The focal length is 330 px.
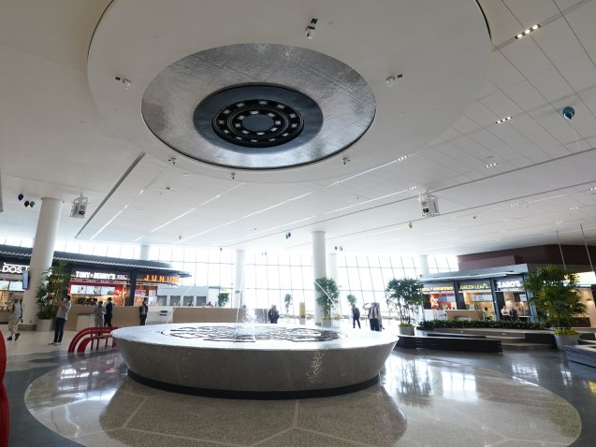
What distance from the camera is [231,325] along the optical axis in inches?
369

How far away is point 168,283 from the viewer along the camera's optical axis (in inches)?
1000

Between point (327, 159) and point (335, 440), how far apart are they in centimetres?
701

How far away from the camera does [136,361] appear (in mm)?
4979

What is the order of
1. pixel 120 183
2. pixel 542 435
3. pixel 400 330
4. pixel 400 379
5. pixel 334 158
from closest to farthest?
pixel 542 435
pixel 400 379
pixel 334 158
pixel 120 183
pixel 400 330

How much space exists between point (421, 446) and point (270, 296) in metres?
29.5

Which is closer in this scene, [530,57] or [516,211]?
[530,57]

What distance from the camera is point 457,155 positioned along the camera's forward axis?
10.2 meters

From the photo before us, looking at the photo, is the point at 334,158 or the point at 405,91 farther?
the point at 334,158

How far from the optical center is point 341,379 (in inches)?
191

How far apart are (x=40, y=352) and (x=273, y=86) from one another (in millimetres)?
8529

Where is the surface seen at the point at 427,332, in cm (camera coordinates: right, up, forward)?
(525, -451, 1401)

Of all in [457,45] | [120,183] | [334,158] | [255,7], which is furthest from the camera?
[120,183]

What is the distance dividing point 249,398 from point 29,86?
291 inches

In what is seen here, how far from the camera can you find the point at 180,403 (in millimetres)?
4147

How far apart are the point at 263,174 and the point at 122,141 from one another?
13.4 ft

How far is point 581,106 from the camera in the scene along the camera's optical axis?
306 inches

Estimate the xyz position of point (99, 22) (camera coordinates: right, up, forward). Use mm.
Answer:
(-2788, 2808, 4361)

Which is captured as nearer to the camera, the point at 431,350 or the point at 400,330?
the point at 431,350

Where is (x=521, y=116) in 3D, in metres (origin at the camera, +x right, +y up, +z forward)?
(5.22, 2.53, 8.17)

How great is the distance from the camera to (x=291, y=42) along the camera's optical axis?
4.94 metres

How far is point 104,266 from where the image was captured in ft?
72.1

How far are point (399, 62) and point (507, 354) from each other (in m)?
8.87
